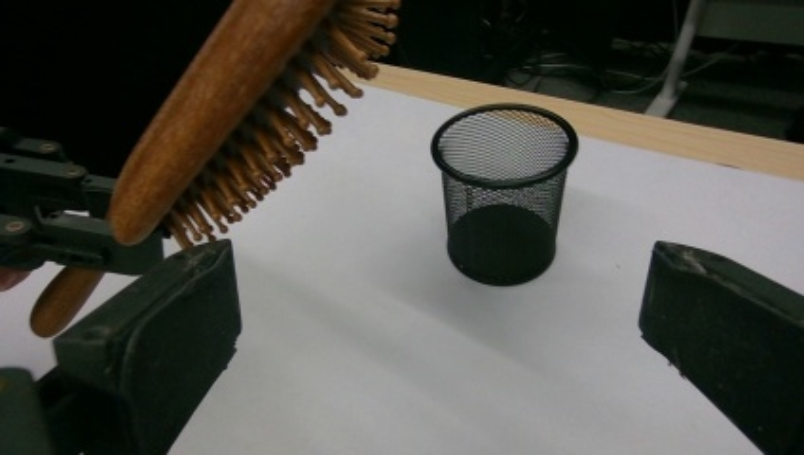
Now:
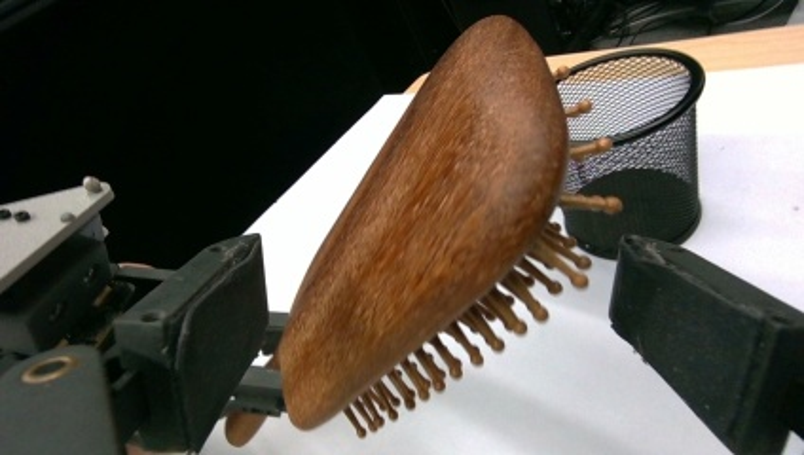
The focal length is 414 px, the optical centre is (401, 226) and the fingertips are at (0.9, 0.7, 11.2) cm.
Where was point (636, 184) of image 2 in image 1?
[511, 219]
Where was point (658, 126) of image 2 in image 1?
[536, 180]
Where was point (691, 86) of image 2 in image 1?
[566, 154]
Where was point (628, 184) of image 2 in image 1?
[505, 218]
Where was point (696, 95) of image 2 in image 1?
[568, 163]
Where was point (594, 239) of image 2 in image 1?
[467, 261]
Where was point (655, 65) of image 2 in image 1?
[545, 125]
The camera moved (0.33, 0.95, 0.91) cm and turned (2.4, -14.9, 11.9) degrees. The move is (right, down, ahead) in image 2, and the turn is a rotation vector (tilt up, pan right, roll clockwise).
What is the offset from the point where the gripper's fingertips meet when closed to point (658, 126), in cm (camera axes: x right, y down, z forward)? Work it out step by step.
Same point in image 1: (536, 180)
Lens distortion: small
With the camera's turn undone = (536, 180) rotated by (-2.4, 14.9, -11.9) degrees = (654, 151)
Disparity in y = 151 - 126 = 25 px
Pixels from centre = 151 - 226 = -75 px
Depth = (focal length * move down - pixels from centre * move ahead) / disparity = (414 * 0.95 - (-75) * 0.91) / 25 = (393.3 - (-68.25)) / 25 = 461.55 / 25 = 18.5 cm
Right of the camera ~ 11.7 cm
Down from the camera ~ -4.5 cm
From the fingertips = (right, down, depth) - fingertips = (11.7, -4.5, 18.5) - (0.9, 0.7, 11.2) = (10.8, -5.2, 7.3) cm
Between the fingers? no
